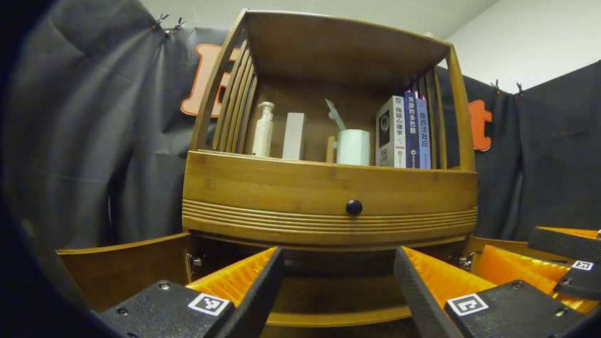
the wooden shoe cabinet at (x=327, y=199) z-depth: 33.7 centimeters
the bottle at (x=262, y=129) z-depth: 60.4 centimeters
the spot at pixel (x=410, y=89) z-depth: 68.5 centimeters
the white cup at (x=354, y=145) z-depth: 50.0 centimeters
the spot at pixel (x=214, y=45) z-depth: 77.1 centimeters
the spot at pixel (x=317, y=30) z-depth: 49.8 centimeters
